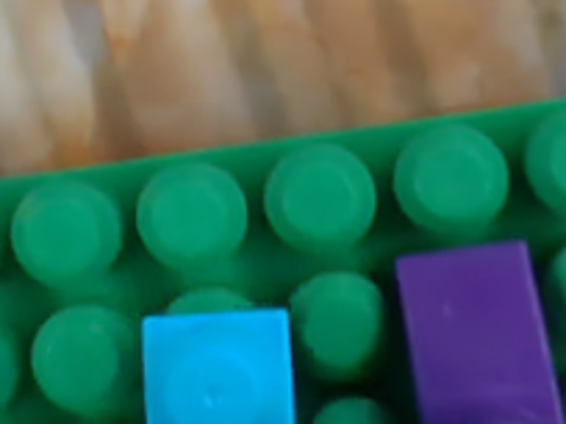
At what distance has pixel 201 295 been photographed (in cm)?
31.0

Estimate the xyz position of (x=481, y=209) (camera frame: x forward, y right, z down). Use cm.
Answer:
(30.1, 4.7, -0.1)

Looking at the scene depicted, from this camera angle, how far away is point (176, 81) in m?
0.346

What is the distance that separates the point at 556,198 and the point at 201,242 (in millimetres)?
86

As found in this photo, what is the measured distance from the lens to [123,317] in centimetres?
31.5

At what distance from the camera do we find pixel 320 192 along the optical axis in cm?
30.2

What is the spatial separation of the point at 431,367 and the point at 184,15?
123 millimetres

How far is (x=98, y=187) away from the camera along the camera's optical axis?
0.314 metres

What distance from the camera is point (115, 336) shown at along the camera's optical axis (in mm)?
309

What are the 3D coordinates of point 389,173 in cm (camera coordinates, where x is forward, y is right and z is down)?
(31.6, 2.7, -1.0)

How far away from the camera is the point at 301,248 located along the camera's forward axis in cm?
30.8

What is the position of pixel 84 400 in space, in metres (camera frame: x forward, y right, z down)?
(0.308, -0.049, 0.047)

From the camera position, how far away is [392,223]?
0.315 metres

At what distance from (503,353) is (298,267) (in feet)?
0.189

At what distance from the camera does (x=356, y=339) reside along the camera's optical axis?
305 millimetres

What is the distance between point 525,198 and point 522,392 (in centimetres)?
5.2
